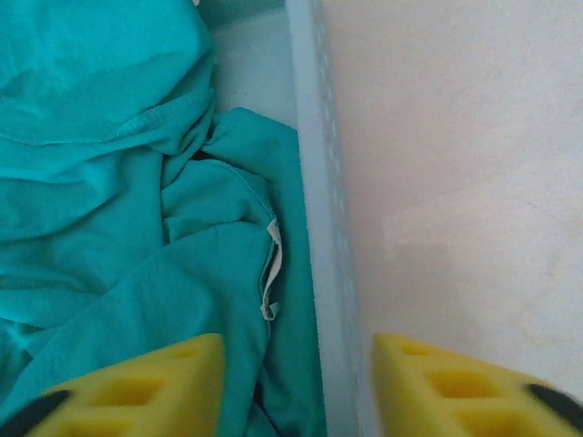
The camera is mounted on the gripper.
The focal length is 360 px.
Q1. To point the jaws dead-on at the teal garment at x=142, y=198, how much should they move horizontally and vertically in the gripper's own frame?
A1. left: 6.3 centimeters; up: 1.6 centimeters

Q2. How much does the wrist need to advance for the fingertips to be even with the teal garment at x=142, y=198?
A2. ~6.6 centimeters

